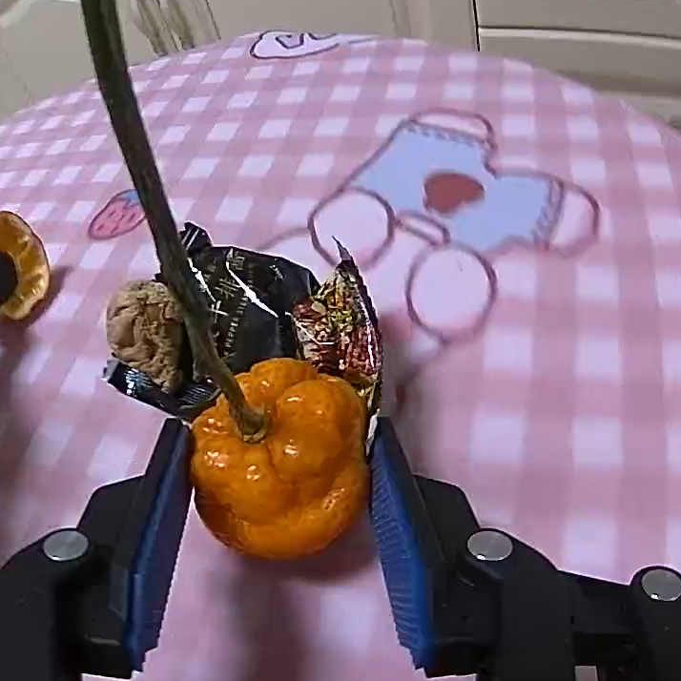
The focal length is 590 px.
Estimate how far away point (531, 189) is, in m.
0.177
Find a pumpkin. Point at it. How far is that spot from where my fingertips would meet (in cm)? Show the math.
Where the fingertips would meet: pixel (284, 450), depth ≈ 12.9 cm
Pumpkin: pixel (282, 494), depth ≈ 10.6 cm
Forward = object depth - fingertip depth = 10.6 - 12.9 = -2.3 cm
Right of the fingertips ≈ 0.0 cm
Down from the fingertips ≈ 0.2 cm
Distance = sqrt(forward^2 + right^2 + down^2) = sqrt((-2.3)^2 + 0.0^2 + 0.2^2) = 2.3 cm
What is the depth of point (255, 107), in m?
0.253
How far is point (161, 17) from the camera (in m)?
0.730
